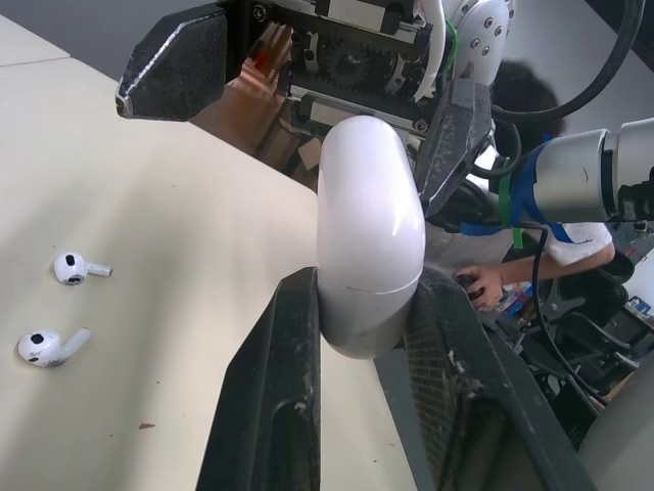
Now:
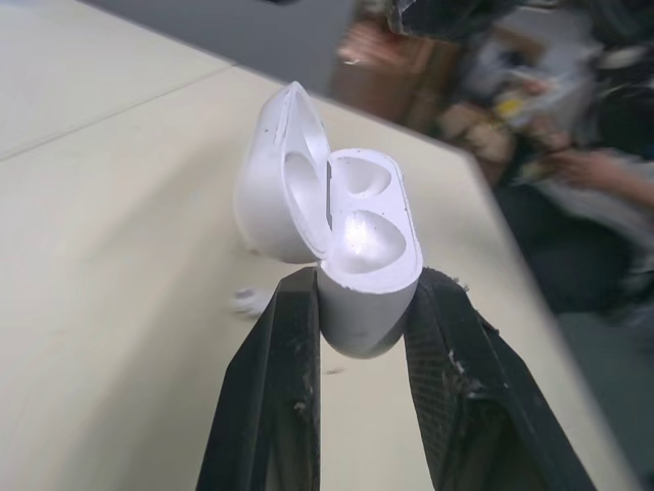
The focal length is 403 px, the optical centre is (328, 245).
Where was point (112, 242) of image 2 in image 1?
out of view
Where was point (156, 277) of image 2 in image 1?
out of view
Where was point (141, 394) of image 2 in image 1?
out of view
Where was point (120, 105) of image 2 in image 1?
out of view
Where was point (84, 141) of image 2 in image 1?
out of view
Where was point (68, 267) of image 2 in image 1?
out of view
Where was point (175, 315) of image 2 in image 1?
out of view
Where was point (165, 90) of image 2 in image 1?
out of view
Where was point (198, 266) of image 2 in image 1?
out of view
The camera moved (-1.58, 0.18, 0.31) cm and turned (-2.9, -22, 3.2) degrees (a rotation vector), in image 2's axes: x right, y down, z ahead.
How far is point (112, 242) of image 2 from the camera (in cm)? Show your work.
Same point in image 1: out of view, so can't triangulate
Depth by eye ≈ 21.7 cm
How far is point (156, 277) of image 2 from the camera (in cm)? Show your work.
Same point in image 1: out of view, so can't triangulate
Depth by eye ≈ 20.7 cm
